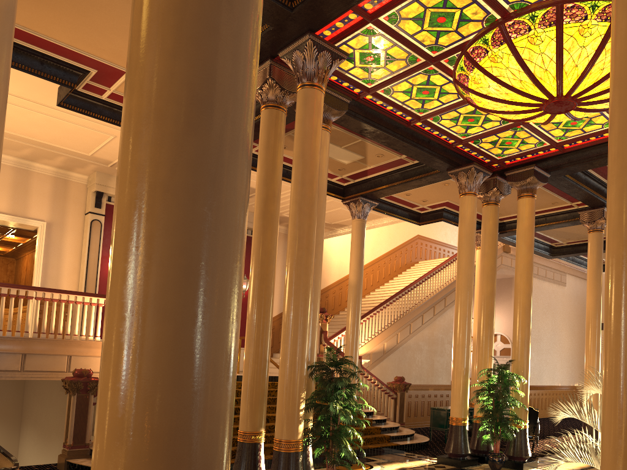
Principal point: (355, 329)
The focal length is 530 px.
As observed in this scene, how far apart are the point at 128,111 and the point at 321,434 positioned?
600 centimetres

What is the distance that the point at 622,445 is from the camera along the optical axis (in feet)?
12.0

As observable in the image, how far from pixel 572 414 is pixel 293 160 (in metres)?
4.52

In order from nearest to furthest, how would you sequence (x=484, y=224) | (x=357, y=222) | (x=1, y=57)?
(x=1, y=57), (x=484, y=224), (x=357, y=222)

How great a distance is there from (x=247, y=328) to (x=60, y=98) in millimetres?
5181

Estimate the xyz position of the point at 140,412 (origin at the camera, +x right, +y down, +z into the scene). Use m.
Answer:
(-0.51, 0.20, 1.27)

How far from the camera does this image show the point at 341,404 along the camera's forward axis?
7058 millimetres

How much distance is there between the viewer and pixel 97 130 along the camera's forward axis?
10.6 m

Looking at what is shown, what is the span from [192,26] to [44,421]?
16.4m

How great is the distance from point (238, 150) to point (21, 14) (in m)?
7.73

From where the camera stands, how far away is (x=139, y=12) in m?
1.38

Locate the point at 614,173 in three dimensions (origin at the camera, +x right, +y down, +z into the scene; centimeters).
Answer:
(186, -113, 386)

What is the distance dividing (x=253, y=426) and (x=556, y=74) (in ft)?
19.6

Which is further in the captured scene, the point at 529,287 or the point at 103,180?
the point at 103,180

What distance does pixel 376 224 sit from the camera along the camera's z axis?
16.4m

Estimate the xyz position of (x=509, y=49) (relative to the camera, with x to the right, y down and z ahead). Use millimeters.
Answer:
(1892, -3524, 6698)

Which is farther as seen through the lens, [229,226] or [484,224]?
[484,224]

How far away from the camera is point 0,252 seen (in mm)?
16084

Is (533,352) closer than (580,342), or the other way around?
(533,352)

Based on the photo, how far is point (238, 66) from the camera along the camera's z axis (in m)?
1.41

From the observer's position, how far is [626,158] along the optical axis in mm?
3787

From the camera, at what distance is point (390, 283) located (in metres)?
20.8

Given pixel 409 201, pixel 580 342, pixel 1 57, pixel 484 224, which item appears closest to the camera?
pixel 1 57
